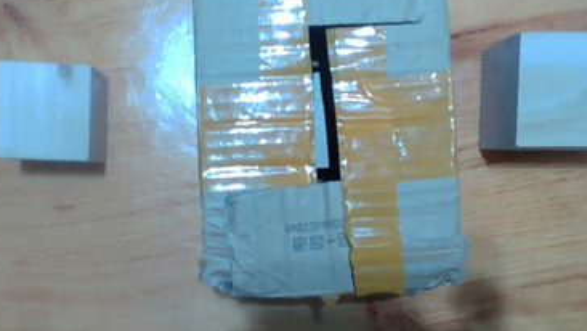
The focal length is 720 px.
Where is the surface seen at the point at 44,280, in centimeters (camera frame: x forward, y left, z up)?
(41.7, 14.7, -6.8)

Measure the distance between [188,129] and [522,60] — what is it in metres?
0.185

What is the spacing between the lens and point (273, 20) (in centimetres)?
31.2

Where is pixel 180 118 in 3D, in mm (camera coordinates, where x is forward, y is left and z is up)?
(424, 67, 28)

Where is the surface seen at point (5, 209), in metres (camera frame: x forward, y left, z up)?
(0.416, 0.169, -0.026)

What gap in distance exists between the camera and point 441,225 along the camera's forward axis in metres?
0.316

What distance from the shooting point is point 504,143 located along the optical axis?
395 mm

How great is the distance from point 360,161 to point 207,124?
0.068 metres

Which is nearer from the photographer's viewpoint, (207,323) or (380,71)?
(380,71)

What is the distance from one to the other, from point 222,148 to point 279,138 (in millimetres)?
25

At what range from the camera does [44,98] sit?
371 mm

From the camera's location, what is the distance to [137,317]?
1.381ft

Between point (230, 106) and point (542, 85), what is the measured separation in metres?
0.167

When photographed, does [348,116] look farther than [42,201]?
No

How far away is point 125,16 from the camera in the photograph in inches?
16.62

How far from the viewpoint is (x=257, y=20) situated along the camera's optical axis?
0.312 meters

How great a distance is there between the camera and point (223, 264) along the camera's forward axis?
312 mm

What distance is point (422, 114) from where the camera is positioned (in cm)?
31.8

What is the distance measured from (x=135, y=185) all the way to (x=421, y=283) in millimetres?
187

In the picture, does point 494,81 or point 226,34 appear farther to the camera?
point 494,81

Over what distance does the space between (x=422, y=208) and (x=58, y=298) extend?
0.745 ft
